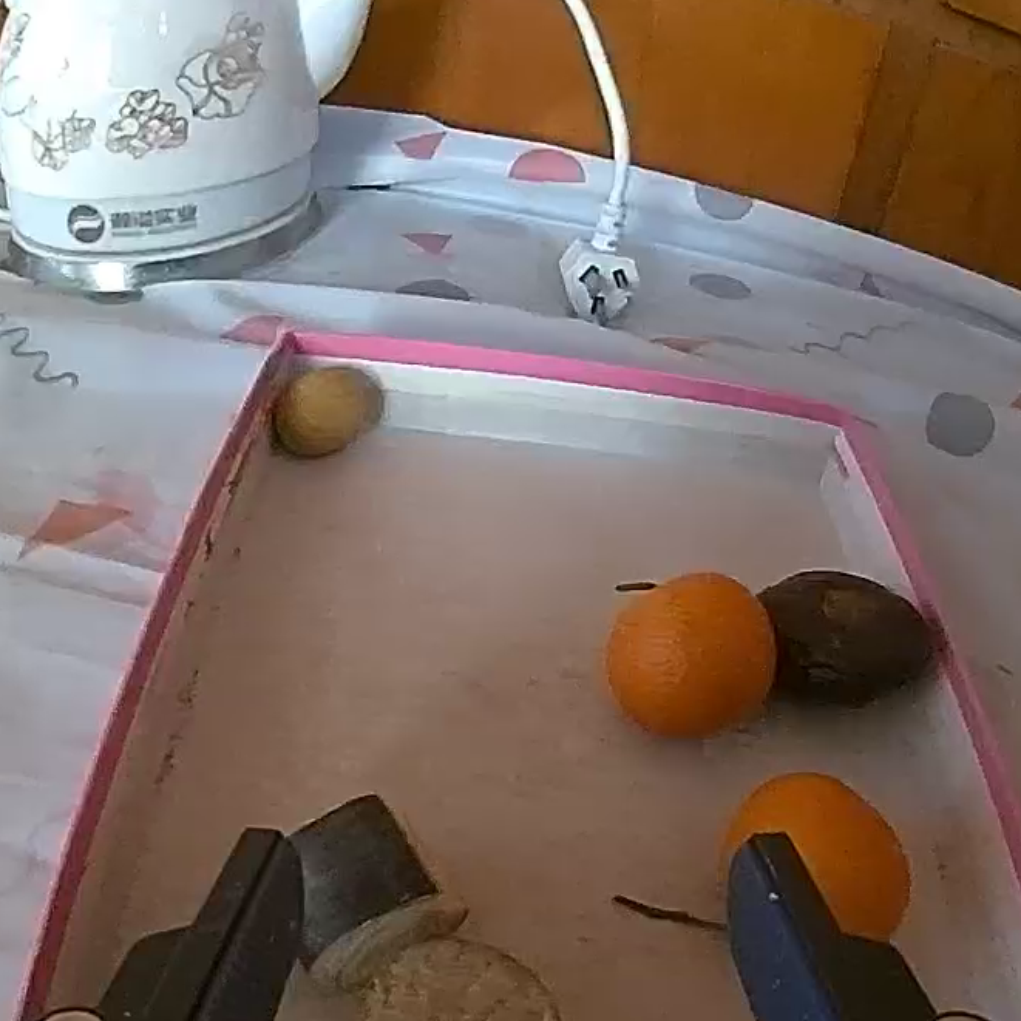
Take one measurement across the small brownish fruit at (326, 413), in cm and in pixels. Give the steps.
Real span ≈ 2.9 cm
Edge pixels: (323, 458), (330, 364)
Span in pixels = √((330 - 323)² + (458 - 364)²) = 94 px
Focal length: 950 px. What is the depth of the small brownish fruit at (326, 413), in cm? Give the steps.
Distance = focal length · real span / span in pixels = 950 · 2.9 / 94 = 29.3 cm
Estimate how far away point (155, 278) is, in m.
0.367
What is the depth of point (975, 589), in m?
0.297
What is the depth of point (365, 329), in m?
0.333
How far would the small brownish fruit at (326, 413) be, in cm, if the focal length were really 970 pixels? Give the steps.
Distance = focal length · real span / span in pixels = 970 · 2.9 / 94 = 29.9 cm
